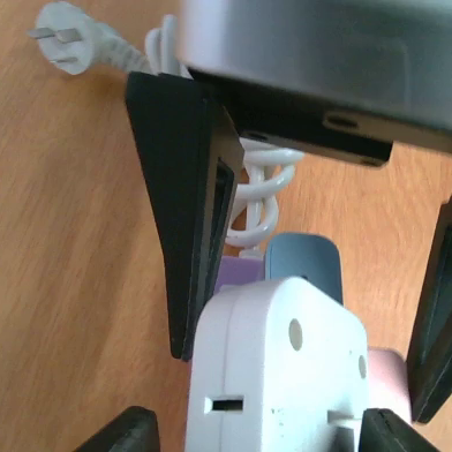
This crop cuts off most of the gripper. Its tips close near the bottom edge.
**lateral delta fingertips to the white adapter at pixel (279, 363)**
4 mm right

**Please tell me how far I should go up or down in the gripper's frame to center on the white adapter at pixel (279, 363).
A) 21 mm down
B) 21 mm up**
B) 21 mm up

